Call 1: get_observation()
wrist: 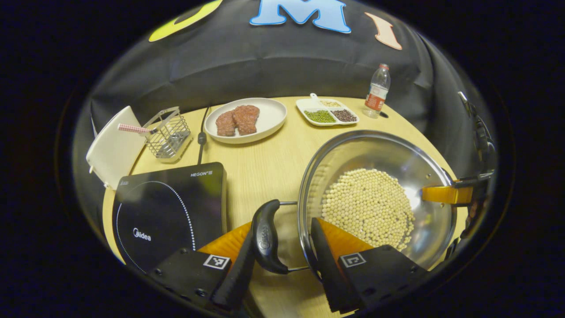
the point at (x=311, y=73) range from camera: 390 millimeters.
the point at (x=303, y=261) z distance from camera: 136 millimeters.
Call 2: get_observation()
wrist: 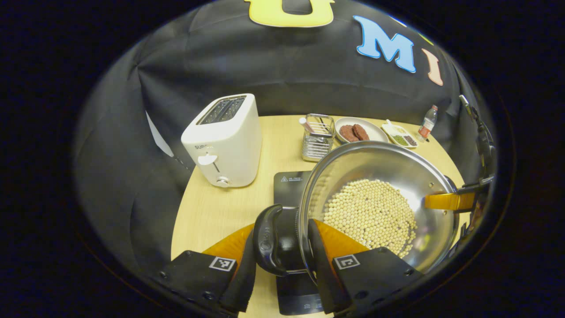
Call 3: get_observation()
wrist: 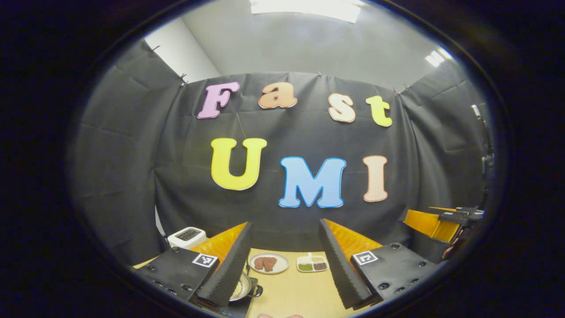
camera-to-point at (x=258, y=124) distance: 649 millimeters.
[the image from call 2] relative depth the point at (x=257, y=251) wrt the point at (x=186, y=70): -211 millimeters.
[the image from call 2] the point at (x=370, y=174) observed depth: 223 millimeters.
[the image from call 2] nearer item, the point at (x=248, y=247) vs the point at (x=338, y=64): The point at (x=248, y=247).
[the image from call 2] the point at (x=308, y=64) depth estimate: 353 millimeters.
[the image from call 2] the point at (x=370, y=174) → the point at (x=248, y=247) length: 237 millimeters.
